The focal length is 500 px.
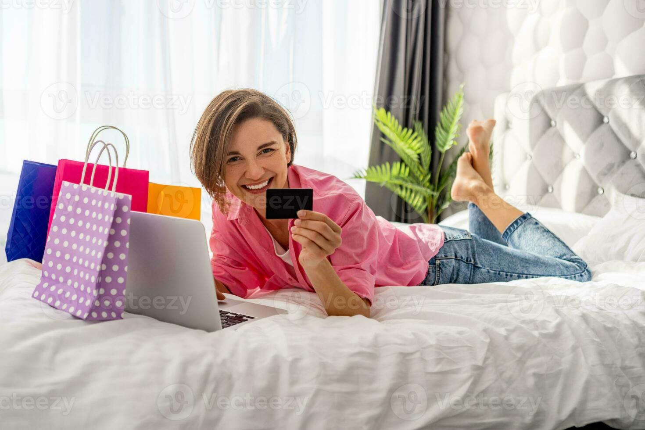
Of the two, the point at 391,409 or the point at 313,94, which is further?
the point at 313,94

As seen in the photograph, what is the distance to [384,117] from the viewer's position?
3021 millimetres

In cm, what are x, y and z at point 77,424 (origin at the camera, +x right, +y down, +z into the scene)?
(-36, 30, 72)

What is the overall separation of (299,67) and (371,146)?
70 cm

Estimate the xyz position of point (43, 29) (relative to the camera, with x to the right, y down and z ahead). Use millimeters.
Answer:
(-1314, -876, 2355)

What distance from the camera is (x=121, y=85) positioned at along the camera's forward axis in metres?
2.57

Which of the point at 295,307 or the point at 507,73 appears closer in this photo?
the point at 295,307

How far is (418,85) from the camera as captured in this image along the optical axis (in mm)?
3402

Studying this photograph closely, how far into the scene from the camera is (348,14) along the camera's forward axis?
3.24m

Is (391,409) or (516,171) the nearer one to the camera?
(391,409)

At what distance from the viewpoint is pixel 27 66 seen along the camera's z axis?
2.34 m

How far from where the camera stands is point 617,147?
2.11 metres

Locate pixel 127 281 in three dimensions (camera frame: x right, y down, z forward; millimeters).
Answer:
(-414, 140, 1063)

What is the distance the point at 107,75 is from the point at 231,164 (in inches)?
65.0

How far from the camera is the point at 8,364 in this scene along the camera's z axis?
742 millimetres

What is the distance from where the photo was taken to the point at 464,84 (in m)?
3.19

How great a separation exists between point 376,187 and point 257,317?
7.77 feet

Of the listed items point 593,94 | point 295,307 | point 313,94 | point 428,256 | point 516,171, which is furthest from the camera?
point 313,94

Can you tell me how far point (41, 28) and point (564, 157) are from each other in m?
2.55

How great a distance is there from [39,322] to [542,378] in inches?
35.3

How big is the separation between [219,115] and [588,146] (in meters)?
1.74

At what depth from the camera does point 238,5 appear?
2873 millimetres

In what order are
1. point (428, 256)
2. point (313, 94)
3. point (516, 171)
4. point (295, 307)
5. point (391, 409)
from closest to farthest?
1. point (391, 409)
2. point (295, 307)
3. point (428, 256)
4. point (516, 171)
5. point (313, 94)
